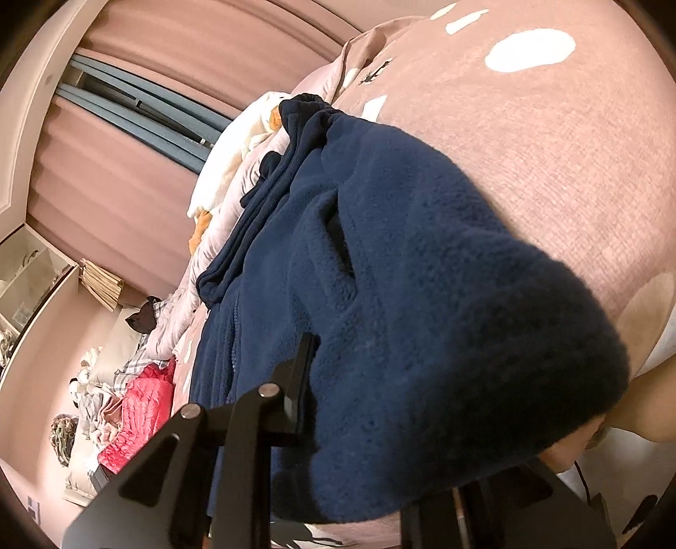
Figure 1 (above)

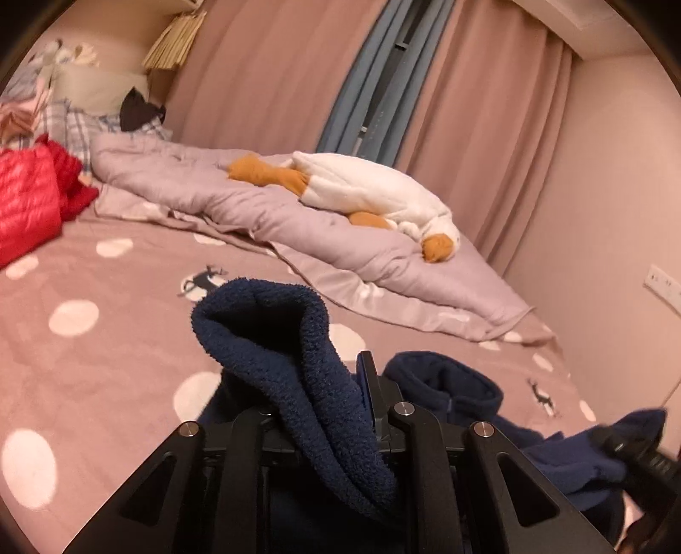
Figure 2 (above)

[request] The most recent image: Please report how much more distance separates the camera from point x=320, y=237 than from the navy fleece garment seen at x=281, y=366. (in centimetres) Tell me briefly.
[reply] About 37.6 centimeters further away.
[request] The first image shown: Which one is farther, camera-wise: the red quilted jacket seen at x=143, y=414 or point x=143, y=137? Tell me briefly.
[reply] Point x=143, y=137.
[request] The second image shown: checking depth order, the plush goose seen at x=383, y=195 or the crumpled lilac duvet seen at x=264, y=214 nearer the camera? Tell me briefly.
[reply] The nearer one is the crumpled lilac duvet.
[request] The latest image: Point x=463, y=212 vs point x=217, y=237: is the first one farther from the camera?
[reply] yes
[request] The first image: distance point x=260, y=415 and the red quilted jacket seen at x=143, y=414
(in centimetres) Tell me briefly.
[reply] Roughly 72.3 centimeters.
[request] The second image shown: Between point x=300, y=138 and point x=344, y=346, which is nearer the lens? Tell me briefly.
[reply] Closer: point x=344, y=346
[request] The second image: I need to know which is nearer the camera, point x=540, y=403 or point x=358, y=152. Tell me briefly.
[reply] Point x=540, y=403, I think.
